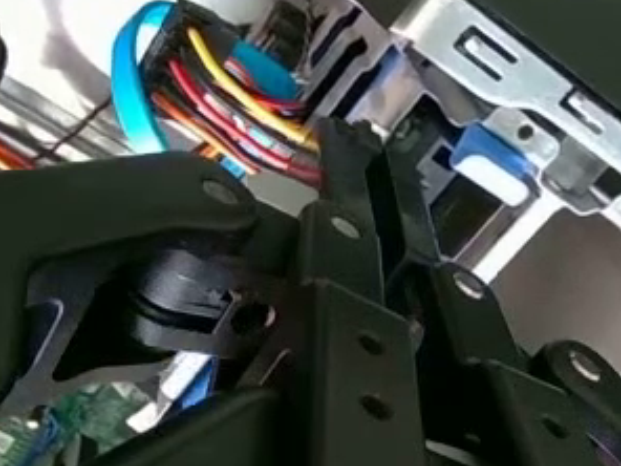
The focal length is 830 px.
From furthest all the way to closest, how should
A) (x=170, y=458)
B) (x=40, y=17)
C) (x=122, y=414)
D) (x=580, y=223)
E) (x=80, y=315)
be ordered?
(x=122, y=414) > (x=40, y=17) > (x=580, y=223) > (x=80, y=315) > (x=170, y=458)

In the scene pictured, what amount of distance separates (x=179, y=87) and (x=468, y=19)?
58 millimetres

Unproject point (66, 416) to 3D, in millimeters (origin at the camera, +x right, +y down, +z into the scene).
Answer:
(-110, 82, 370)

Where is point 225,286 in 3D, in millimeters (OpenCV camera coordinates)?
(-11, 7, 110)

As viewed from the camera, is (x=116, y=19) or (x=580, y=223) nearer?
(x=580, y=223)

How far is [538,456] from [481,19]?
0.282 feet

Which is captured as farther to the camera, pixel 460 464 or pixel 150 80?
pixel 150 80

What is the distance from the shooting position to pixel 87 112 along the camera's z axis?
1.076 ft

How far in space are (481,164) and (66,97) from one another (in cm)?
20.7

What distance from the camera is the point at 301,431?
0.078m

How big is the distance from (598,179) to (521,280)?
108mm

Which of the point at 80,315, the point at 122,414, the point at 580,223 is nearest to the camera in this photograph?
the point at 80,315

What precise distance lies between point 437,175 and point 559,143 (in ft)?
0.085

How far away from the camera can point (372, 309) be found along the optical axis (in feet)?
0.325

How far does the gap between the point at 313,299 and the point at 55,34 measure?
0.824 feet

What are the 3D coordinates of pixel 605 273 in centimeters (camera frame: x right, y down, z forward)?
(8.4, 1.2, 23.7)

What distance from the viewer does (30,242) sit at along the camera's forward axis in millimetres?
86

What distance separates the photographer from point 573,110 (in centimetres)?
15.7

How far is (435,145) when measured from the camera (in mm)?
176

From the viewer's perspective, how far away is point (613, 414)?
10.9cm

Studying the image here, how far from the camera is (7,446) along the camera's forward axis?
38.3 centimetres

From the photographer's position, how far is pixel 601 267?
24.2 centimetres
